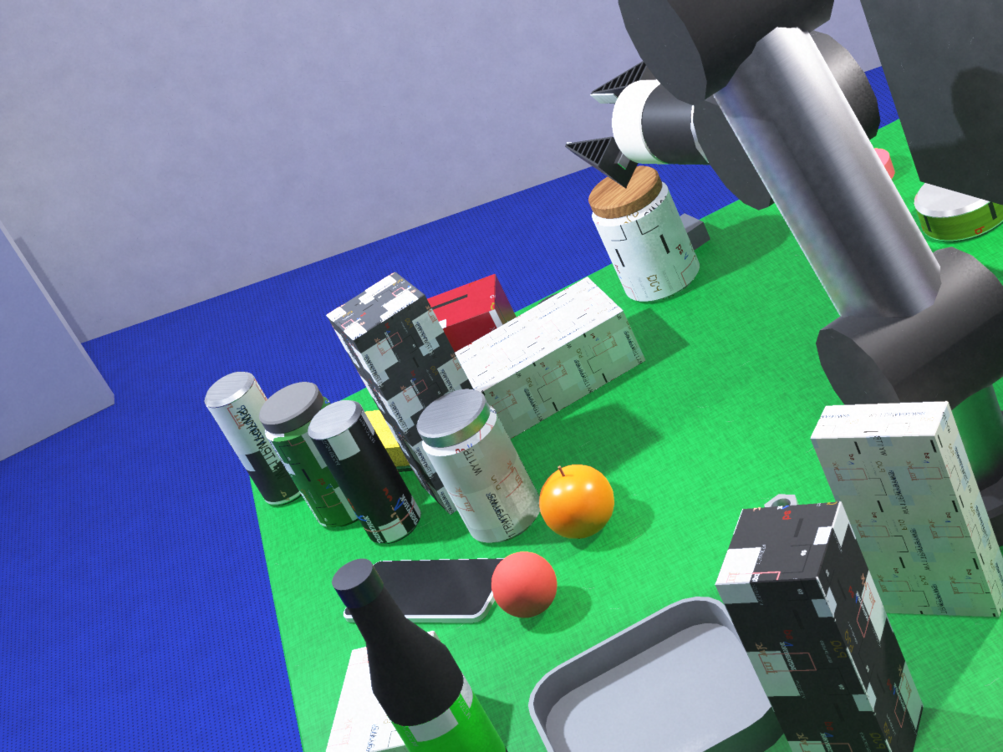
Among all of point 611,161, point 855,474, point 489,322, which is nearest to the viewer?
point 855,474

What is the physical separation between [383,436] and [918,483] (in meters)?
0.653

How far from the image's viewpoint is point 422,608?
149.8 cm

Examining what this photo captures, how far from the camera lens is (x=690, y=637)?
134.0cm

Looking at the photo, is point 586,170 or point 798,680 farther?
point 586,170

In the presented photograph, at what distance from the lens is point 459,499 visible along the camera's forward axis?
151.9 centimetres

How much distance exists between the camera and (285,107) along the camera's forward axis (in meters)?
4.225

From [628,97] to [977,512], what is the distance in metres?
0.510

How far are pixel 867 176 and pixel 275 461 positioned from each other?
0.720m

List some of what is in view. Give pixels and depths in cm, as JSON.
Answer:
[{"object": "can", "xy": [249, 434], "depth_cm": 169.2}, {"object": "phone", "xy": [439, 588], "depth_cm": 151.1}]

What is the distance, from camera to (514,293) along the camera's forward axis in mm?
3900

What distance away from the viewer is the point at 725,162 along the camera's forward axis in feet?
4.666

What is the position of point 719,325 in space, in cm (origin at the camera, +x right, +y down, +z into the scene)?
(20.7, -4.8, 168.2)

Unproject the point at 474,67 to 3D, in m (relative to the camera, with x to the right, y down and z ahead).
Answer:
(-0.064, -0.723, 4.133)

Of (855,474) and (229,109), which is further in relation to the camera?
(229,109)

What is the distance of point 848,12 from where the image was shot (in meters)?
3.995

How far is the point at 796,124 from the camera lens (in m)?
1.201

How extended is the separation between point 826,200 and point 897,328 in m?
0.102
